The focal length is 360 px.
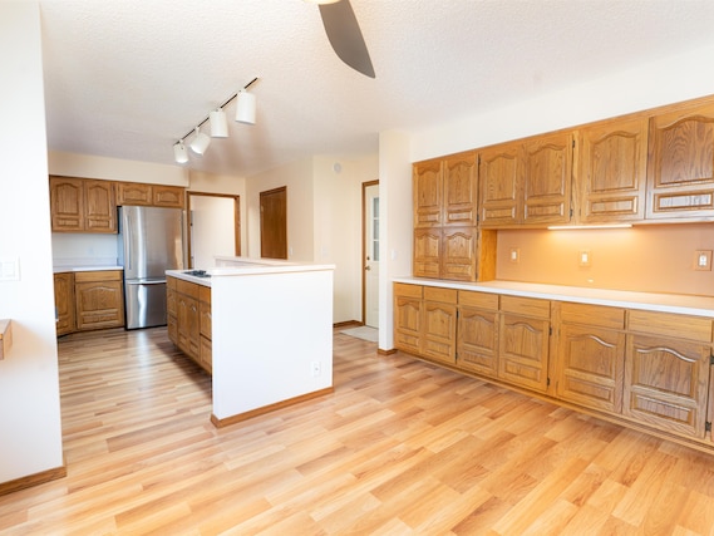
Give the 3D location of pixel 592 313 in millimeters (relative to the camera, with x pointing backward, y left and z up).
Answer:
(-2571, -1616, -310)

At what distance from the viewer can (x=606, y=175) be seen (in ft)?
8.82

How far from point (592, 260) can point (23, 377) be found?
387 cm

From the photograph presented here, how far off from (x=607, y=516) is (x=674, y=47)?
267 cm

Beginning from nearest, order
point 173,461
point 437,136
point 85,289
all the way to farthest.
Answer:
1. point 173,461
2. point 437,136
3. point 85,289

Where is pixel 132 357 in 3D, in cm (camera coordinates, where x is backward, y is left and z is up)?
(-384, 242, -96)

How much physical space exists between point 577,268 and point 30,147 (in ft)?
12.5

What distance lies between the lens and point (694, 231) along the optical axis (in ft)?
8.52

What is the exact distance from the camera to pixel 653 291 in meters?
2.78

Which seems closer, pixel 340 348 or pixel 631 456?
pixel 631 456

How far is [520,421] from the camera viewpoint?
258cm

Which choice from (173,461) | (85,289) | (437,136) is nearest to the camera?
(173,461)

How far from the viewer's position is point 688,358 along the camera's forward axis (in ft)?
7.26

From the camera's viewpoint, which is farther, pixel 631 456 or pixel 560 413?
pixel 560 413

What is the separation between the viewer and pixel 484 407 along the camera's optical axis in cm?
278

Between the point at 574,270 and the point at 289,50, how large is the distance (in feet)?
9.28

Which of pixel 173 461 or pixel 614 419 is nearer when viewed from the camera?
pixel 173 461

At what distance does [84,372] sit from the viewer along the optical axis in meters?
3.35

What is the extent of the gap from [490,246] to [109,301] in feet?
16.2

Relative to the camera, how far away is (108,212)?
498cm

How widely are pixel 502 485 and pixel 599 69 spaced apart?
8.96ft

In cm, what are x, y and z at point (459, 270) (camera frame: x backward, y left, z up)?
(-361, -100, -2)

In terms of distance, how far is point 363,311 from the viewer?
5.39 m
